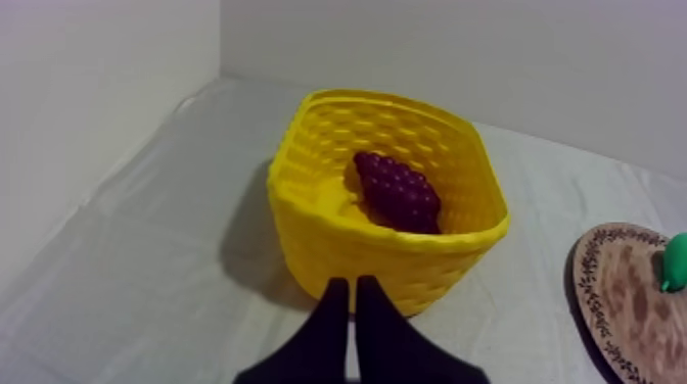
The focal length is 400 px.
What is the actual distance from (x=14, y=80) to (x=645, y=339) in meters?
0.69

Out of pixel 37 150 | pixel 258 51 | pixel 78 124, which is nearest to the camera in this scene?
pixel 37 150

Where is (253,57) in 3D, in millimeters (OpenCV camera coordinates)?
(-169, -260, 699)

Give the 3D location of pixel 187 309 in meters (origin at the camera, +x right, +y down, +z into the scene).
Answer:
(-0.135, 0.100, 0.316)

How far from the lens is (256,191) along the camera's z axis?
0.46 m

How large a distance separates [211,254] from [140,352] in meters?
0.12

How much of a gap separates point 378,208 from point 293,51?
40.1cm

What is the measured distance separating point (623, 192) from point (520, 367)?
43.7 cm

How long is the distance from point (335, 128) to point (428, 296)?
227 mm

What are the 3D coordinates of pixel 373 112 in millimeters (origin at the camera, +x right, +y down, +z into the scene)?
(36, -96, 452)

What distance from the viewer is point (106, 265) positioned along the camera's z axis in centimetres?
34.4

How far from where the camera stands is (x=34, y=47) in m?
0.28

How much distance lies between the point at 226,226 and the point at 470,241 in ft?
0.84

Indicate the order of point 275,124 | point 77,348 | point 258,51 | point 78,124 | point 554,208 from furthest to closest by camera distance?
point 258,51
point 275,124
point 554,208
point 78,124
point 77,348

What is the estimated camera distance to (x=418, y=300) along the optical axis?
0.31 meters

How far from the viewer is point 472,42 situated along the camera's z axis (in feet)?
2.00

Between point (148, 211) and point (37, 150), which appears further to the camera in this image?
point (148, 211)

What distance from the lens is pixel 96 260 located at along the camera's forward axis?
34.6cm

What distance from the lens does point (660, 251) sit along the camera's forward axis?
0.43 m

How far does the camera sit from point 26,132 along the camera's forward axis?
11.59 inches

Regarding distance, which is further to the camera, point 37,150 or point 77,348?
point 37,150

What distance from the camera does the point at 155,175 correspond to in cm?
46.8
